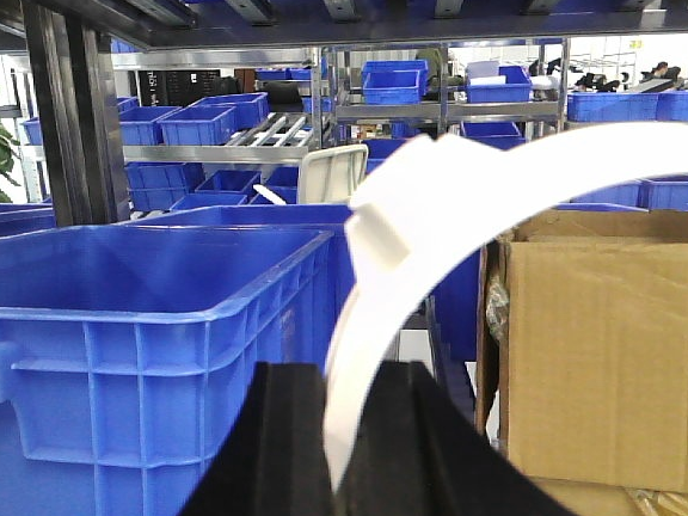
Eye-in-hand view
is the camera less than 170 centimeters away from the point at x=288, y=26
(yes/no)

Yes

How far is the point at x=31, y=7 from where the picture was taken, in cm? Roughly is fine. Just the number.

80

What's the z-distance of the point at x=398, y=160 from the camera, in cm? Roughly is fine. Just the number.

11

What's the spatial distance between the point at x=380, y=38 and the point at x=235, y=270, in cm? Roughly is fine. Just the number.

52

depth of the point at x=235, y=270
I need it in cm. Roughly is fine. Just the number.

70

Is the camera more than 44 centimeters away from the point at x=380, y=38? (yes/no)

Yes

